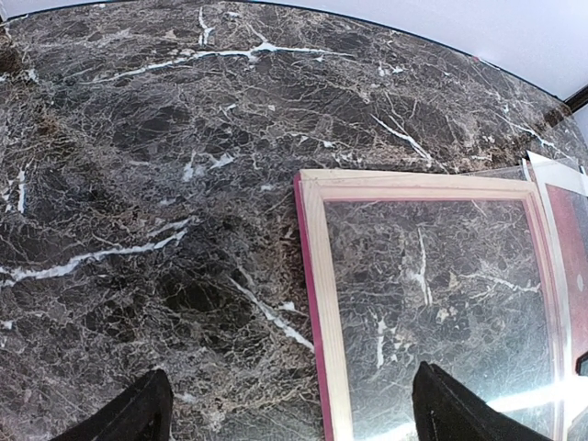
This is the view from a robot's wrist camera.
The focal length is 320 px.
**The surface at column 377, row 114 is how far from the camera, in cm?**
Approx. 30.4 centimetres

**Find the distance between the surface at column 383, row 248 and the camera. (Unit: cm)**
Approx. 25.8 centimetres

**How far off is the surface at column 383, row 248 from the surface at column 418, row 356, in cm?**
Approx. 10.0 centimetres

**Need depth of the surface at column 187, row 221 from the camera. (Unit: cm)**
Approx. 22.5 centimetres

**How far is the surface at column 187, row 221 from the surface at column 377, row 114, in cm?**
Approx. 21.5 centimetres

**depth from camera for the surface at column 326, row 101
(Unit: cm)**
Approx. 29.2 centimetres

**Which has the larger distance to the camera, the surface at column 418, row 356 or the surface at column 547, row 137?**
The surface at column 547, row 137

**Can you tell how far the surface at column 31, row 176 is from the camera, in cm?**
Approx. 20.2 centimetres

